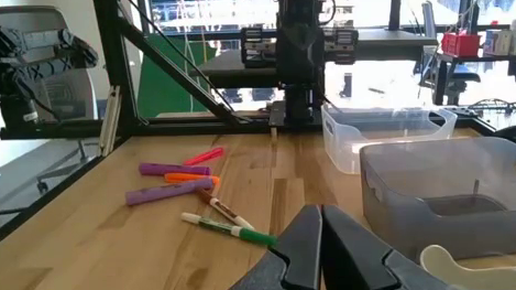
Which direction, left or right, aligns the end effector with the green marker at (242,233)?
left

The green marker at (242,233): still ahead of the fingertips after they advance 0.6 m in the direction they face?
no

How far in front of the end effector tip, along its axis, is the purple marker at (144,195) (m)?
0.342

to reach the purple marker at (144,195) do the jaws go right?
no

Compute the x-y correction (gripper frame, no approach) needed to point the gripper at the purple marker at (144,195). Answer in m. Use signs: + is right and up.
(-0.211, -0.165)

